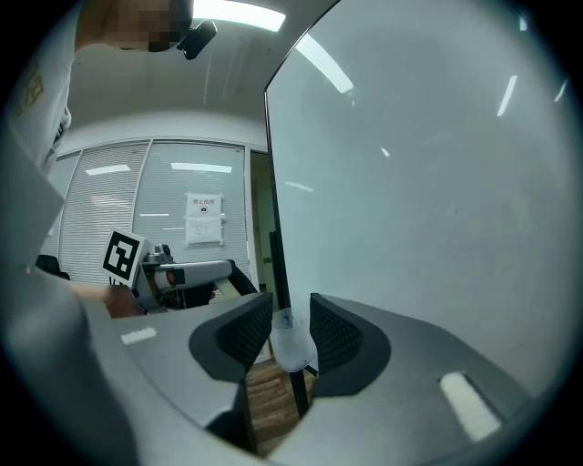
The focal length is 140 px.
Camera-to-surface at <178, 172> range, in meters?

1.085 metres

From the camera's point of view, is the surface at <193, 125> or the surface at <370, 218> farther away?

the surface at <193, 125>

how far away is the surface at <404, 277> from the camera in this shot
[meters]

0.110 metres

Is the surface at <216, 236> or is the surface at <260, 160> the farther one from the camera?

the surface at <260, 160>

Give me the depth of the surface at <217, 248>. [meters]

1.161 metres

